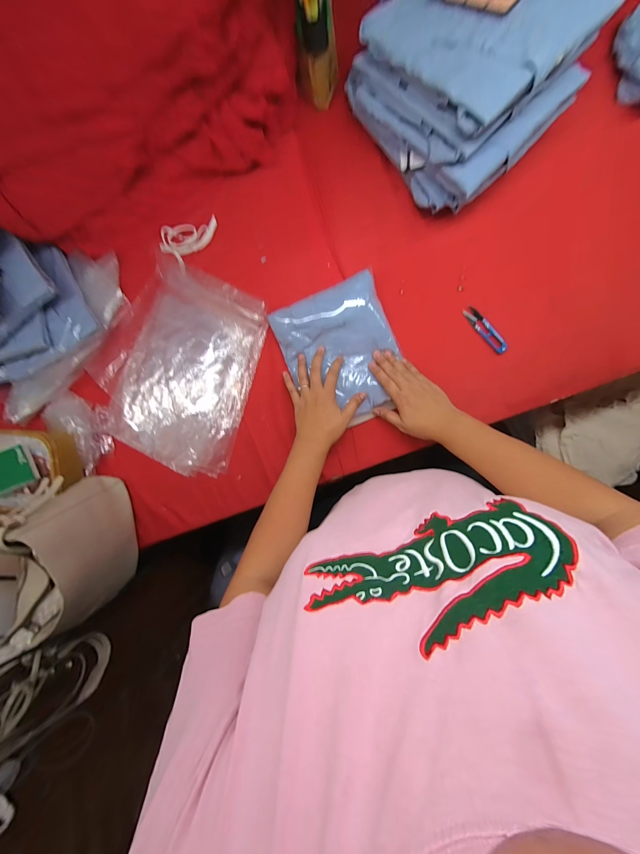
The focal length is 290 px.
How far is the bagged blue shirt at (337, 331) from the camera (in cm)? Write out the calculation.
Edges: (317, 293), (371, 418)
True size ≈ 25.5 cm
Size in the image = √((371 - 317)² + (418 - 293)²) = 136 px
Distance from the camera = focal length × true size / size in the image = 290 × 25.5 / 136 = 54.4 cm
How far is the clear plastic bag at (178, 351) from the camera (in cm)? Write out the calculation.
Edges: (227, 283), (142, 454)
True size ≈ 39.1 cm
Size in the image = √((227 - 142)² + (454 - 283)²) = 191 px
Distance from the camera = focal length × true size / size in the image = 290 × 39.1 / 191 = 59.4 cm
